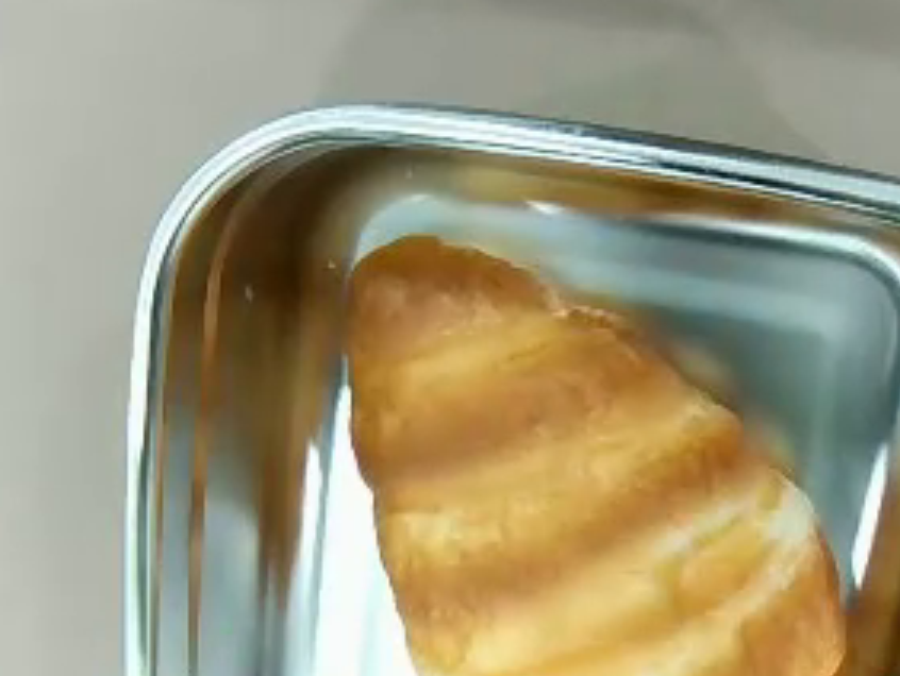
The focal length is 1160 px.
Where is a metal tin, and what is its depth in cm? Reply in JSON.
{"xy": [888, 326], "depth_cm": 18.5}
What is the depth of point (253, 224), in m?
0.164
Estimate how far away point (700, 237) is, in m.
0.185
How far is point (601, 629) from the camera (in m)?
0.157
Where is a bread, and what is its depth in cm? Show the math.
Position in the image: (617, 594)
Opposite edges: (412, 655), (817, 530)
Span in pixels = √((817 − 412)² + (655 − 530)²) = 424 px
True span ≈ 6.2 cm
Distance = focal length × true span / span in pixels = 1160 × 6.2 / 424 = 17.0 cm
